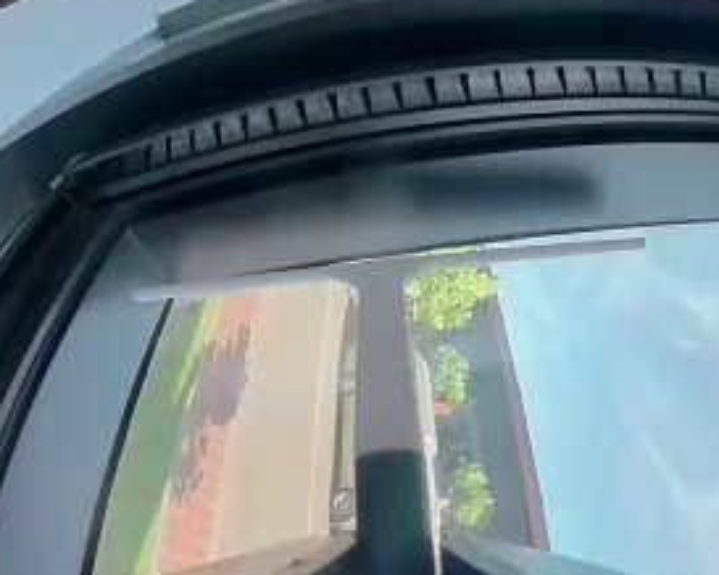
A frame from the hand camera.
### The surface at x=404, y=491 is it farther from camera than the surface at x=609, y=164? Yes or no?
no

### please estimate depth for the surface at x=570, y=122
173 millimeters

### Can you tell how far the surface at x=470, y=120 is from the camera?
178 millimeters

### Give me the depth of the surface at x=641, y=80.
157 millimeters

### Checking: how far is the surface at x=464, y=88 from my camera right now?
173 millimeters

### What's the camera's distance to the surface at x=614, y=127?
170 millimeters

